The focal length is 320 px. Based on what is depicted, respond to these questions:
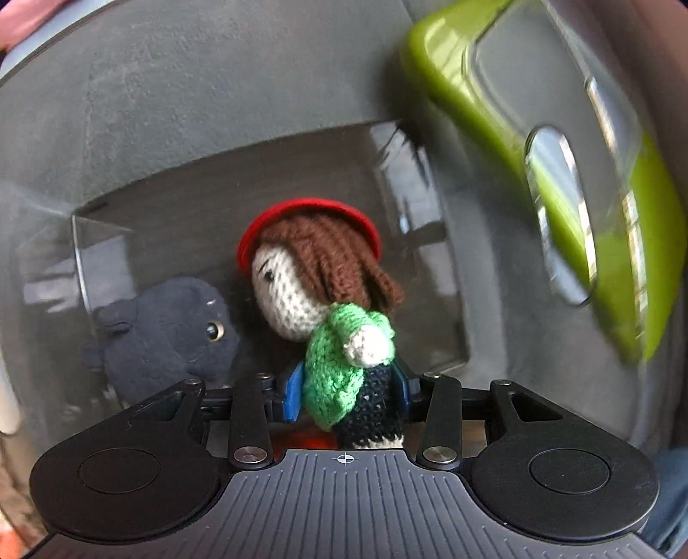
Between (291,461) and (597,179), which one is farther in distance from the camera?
(597,179)

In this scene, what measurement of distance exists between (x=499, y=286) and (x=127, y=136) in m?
0.340

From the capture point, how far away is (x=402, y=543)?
0.130ft

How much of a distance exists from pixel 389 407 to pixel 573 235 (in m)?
0.216

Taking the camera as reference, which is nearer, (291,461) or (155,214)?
(291,461)

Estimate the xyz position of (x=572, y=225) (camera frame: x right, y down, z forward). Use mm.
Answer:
(183, -49, 210)

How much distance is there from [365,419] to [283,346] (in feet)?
0.425

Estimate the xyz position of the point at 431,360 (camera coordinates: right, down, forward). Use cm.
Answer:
(6.7, 6.0, 24.2)

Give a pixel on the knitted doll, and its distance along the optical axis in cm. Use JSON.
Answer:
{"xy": [326, 301], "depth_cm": 13.1}

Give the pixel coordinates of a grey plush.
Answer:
(171,331)

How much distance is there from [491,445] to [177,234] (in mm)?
233

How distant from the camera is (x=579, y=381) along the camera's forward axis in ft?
0.813

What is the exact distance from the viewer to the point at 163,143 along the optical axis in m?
0.206

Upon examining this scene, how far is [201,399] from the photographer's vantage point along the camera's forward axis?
0.081 metres

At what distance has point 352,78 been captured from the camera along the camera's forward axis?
0.221 meters

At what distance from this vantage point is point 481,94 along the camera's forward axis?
0.201 meters

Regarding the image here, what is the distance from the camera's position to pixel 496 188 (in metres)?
0.237

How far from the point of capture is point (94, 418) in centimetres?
20.6

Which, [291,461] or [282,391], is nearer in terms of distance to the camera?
[291,461]
